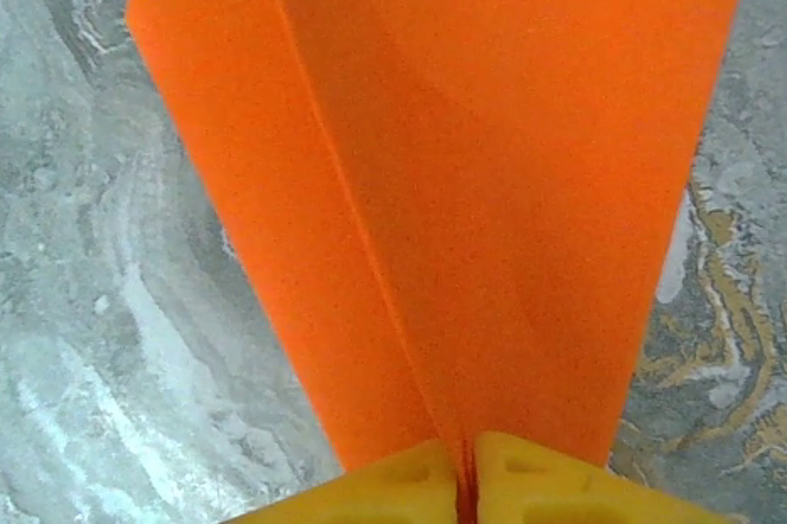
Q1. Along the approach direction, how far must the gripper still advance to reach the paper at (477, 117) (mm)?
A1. Still 32 mm.

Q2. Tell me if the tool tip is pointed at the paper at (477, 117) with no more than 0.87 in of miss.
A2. Nope

